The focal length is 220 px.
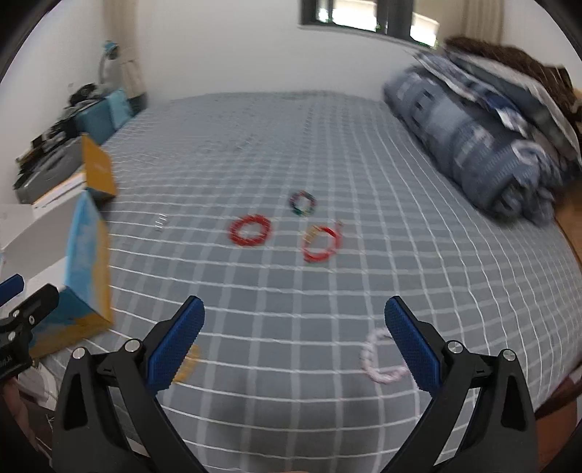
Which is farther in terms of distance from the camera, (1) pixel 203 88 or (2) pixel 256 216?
(1) pixel 203 88

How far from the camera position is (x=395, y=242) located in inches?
14.27

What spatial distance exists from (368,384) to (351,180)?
1.436 feet

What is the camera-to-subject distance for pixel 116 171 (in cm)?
56.1

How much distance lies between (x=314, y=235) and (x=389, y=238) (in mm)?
133

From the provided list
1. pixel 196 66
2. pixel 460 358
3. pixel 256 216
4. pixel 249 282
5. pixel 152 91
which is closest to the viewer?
pixel 460 358

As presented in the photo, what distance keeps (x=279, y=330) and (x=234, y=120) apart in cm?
85.7

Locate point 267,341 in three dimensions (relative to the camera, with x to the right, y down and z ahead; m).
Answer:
(-0.035, 0.124, 0.247)

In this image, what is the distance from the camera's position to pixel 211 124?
80.4 centimetres

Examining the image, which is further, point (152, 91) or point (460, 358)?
point (152, 91)

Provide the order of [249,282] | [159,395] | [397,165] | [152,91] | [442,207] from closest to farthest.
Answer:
1. [159,395]
2. [249,282]
3. [442,207]
4. [397,165]
5. [152,91]

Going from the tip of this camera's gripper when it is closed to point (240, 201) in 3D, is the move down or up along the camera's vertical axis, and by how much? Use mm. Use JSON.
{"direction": "up", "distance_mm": 108}

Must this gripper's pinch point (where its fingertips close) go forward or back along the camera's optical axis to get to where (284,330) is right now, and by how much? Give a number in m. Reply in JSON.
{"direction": "forward", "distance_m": 0.128}

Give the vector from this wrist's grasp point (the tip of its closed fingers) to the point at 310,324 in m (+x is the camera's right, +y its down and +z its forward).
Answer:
(0.015, 0.073, 0.136)

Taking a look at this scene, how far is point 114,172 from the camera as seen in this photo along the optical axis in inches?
22.00

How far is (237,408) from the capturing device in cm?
18.3

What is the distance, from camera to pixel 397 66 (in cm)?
81.0

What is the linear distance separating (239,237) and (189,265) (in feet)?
0.312

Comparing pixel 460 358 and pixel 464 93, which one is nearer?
pixel 460 358

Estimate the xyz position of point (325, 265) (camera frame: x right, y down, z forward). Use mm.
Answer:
(42, 42, 329)

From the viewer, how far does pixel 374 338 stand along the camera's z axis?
248 mm

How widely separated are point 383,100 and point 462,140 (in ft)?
2.312

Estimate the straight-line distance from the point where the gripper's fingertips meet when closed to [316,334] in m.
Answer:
0.153

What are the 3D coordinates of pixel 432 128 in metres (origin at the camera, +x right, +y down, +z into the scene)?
(0.445, -0.355, 0.575)

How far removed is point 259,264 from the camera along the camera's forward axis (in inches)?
12.76

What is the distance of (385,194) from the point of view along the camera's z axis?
47.5cm

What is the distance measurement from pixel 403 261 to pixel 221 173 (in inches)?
17.88
